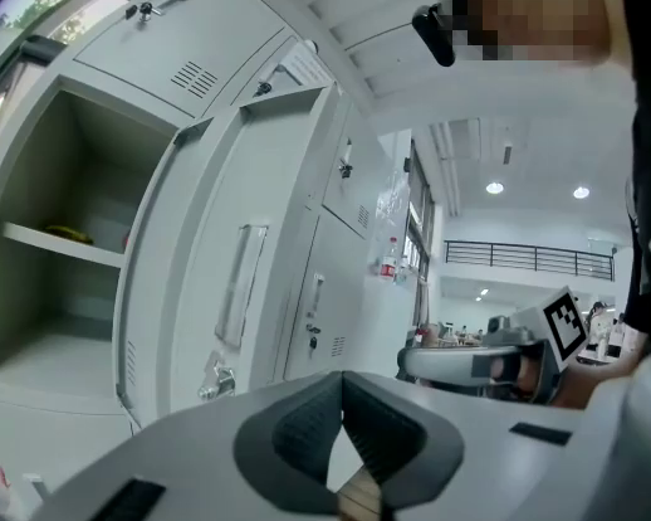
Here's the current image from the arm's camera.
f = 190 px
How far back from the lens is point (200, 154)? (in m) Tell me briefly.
Roughly 0.185 m.
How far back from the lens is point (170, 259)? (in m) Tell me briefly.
Roughly 0.155 m.
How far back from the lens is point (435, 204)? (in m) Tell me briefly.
Roughly 5.521 m.
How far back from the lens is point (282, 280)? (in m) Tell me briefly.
Roughly 0.123 m.
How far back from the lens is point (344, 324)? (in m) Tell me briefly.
Roughly 0.601 m.
